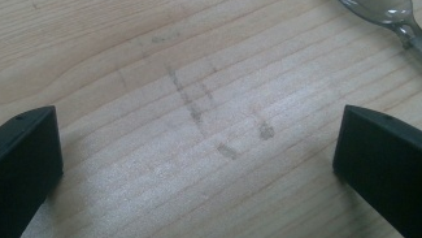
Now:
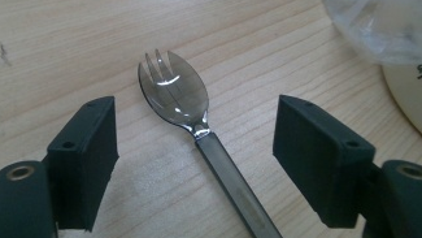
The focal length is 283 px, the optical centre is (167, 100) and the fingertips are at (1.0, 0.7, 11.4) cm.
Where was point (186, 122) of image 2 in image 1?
[389, 22]
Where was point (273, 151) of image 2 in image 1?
out of view
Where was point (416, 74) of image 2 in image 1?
out of view
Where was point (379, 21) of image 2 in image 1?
out of view
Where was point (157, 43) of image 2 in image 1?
out of view
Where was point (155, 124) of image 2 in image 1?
[344, 27]
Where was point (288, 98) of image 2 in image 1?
out of view
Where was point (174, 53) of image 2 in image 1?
out of view
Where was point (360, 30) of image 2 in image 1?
out of view
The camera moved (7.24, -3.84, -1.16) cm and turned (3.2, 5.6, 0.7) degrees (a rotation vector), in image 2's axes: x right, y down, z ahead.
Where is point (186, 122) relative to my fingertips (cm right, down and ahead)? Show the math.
Same point in image 1: (389, 22)
Lens distortion: small
Corrected for the turn = (389, 22) rotated by (-3.2, -5.6, -0.7) degrees = (344, 41)
Parallax in x = 344 - 186 = 158 px
Pixels from centre = 344 - 167 = 177 px
Depth = (focal length × move right - pixels from centre × move ahead) / parallax = (283 × 7.24 - 177 × (-1.16)) / 158 = (2048.92 - (-205.32)) / 158 = 2254.24 / 158 = 14.3 cm
Right of the camera = (x - centre x) × depth / focal length = (186 - 167) × 14.3 / 283 = 1.0 cm
Down from the camera = (y - centre y) × depth / focal length = (122 - 100) × 14.3 / 283 = 1.1 cm
Offset = (right, down, depth) - fingertips = (1.0, 1.1, 14.3) - (1.0, 0.7, 11.4) = (0.0, 0.4, 2.9) cm
Between the fingers? no
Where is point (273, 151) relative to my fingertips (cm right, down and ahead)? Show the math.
Same point in image 1: out of view, so can't triangulate
Depth ≈ 11.4 cm
Right of the camera = (x - centre x) × depth / focal length = (273 - 167) × 11.4 / 283 = 4.3 cm
Down from the camera = (y - centre y) × depth / focal length = (151 - 100) × 11.4 / 283 = 2.1 cm
Offset = (right, down, depth) - fingertips = (4.3, 2.1, 11.4) - (1.0, 0.7, 11.4) = (3.3, 1.4, 0.0) cm
Between the fingers? maybe
